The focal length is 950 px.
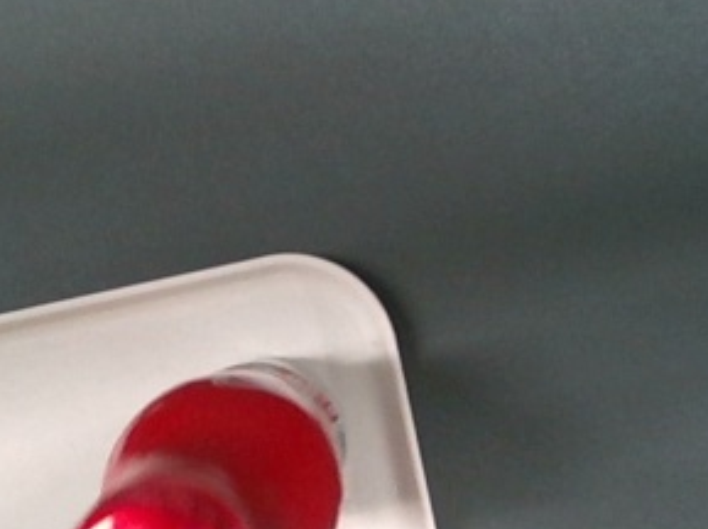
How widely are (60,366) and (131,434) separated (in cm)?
14.0

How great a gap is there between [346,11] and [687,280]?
0.470ft

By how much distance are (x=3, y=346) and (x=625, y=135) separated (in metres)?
0.22

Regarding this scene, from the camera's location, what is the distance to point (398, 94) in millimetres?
319

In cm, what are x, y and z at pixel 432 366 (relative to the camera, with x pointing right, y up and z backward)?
(2.5, -3.4, -31.1)

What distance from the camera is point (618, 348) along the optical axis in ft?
1.02

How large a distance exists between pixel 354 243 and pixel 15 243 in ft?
0.38

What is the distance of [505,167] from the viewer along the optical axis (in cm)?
31.7

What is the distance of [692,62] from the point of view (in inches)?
12.59

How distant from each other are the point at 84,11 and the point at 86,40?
0.01 metres

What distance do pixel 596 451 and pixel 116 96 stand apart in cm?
19.8

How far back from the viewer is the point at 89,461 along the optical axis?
308 millimetres

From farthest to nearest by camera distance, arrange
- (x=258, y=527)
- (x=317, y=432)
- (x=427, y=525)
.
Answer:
(x=427, y=525) → (x=317, y=432) → (x=258, y=527)

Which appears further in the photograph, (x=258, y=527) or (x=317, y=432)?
(x=317, y=432)

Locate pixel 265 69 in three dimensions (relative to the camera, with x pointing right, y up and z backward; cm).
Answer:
(-3.0, 6.5, -31.9)

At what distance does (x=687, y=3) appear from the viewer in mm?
321

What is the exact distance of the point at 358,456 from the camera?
0.31 metres

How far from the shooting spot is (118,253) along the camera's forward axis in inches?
12.37

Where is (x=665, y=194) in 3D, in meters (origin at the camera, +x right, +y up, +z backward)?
(0.101, 0.023, -0.316)

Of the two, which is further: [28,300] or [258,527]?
[28,300]

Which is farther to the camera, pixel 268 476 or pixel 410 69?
pixel 410 69

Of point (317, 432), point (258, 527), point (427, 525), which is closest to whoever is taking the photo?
point (258, 527)

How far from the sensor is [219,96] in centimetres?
31.8
